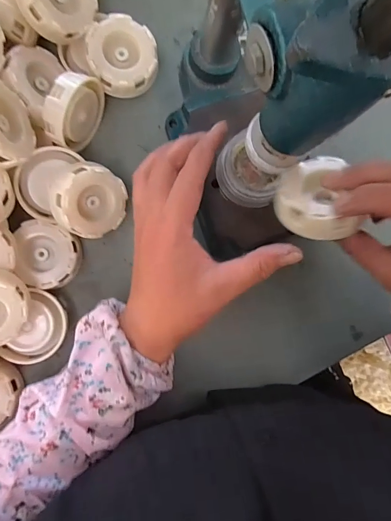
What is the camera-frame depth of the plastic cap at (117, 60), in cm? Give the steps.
Edge pixels: (121, 13), (121, 99)
Actual size across the line of sight ≈ 7.5 cm
Size in pixels = 99 - 13 = 86 px
Focal length ≈ 370 px
Distance = focal length * actual size / size in pixels = 370 * 7.5 / 86 = 32.3 cm
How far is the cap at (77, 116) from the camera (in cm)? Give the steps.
Edge pixels: (73, 72), (73, 150)
Actual size across the line of sight ≈ 6.7 cm
Size in pixels = 150 - 72 = 78 px
Distance = focal length * actual size / size in pixels = 370 * 6.7 / 78 = 31.8 cm
